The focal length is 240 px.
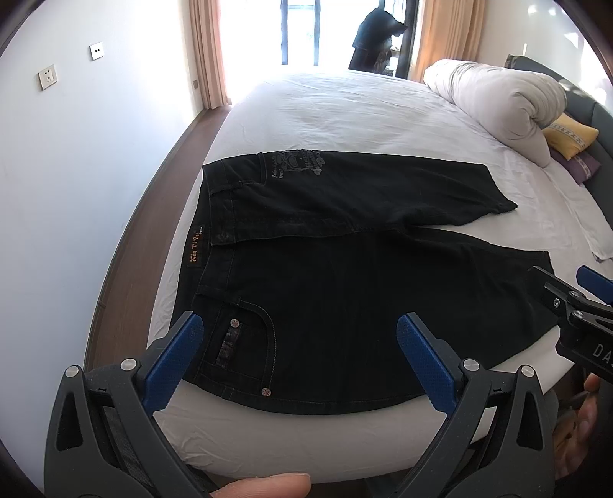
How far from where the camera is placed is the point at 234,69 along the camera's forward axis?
1935 mm

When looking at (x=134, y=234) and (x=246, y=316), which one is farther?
(x=134, y=234)

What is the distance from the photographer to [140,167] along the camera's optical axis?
1186mm

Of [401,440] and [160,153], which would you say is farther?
[160,153]

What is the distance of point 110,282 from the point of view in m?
0.965

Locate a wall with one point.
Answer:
(76, 191)

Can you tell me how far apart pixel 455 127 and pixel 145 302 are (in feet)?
4.949

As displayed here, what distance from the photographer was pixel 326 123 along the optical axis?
1.733ft

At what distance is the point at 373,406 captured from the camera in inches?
7.54

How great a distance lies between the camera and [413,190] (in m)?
0.349

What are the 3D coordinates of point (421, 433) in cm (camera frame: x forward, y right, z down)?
(17.1, 12.6, 19.6)

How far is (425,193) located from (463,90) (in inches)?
41.12

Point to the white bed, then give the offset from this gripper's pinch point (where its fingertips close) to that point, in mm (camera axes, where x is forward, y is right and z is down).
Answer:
(345,115), offset (435, 116, -395)

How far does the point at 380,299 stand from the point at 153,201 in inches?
61.55

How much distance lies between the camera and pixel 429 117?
0.654 meters

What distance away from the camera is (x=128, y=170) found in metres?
1.067

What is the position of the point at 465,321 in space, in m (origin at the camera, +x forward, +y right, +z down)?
(0.238, 0.205, 0.091)

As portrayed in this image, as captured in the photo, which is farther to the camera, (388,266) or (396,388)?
(388,266)

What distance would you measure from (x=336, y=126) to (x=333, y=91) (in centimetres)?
30.5
